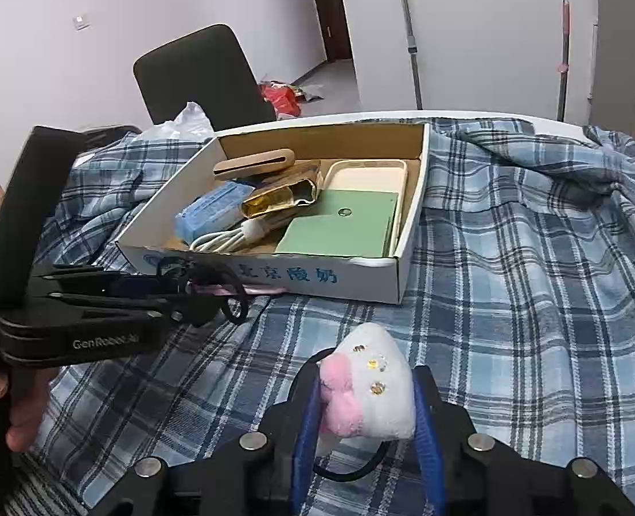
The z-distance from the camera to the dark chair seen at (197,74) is 96.0 cm.
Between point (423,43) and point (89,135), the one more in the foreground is point (89,135).
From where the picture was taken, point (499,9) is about 88.2 cm away.
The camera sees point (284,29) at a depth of 290.3 cm.
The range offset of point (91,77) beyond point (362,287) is 117.9 cm.
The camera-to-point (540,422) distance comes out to 13.4 cm.
